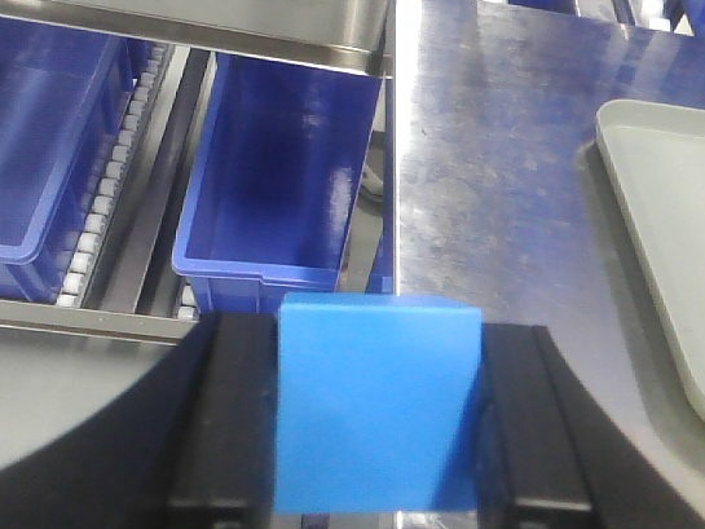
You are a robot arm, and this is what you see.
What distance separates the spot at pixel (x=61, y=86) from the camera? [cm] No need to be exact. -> About 118 centimetres.
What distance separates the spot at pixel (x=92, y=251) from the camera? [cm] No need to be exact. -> About 99 centimetres.
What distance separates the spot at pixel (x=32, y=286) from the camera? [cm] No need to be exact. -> About 87 centimetres.
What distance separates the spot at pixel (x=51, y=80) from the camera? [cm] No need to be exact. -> About 118 centimetres.
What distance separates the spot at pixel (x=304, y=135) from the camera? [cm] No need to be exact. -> About 120 centimetres.
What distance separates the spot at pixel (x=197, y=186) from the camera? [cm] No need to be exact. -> About 87 centimetres.
